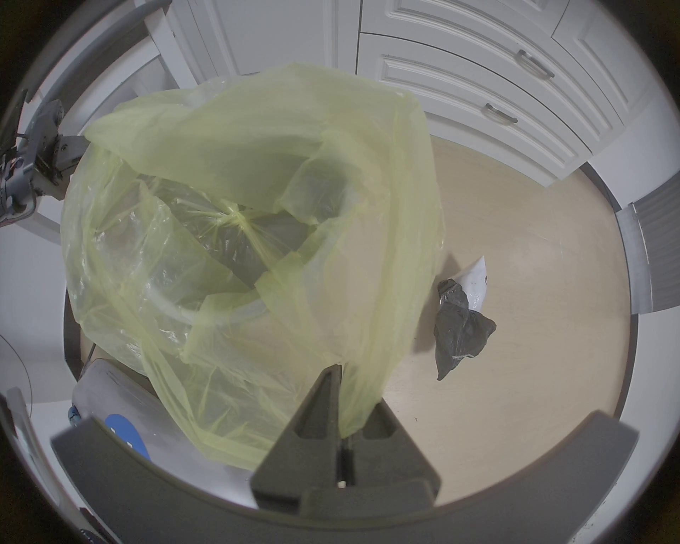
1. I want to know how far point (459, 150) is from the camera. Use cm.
44.8 cm.
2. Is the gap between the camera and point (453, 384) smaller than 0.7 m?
Yes.
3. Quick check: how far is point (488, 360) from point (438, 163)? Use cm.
52.4 cm.
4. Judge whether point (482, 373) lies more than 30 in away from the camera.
No.
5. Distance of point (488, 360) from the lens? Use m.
0.326 m.
